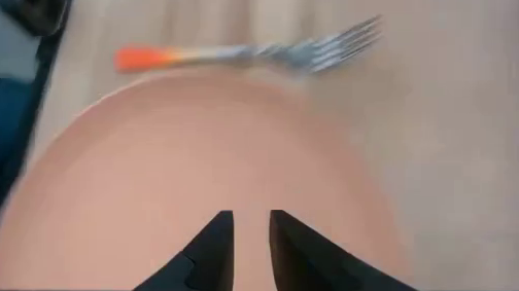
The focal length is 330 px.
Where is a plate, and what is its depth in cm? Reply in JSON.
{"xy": [196, 154], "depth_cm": 24.4}
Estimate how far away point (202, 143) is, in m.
0.25
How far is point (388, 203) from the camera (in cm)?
19.9
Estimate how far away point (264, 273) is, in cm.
20.5
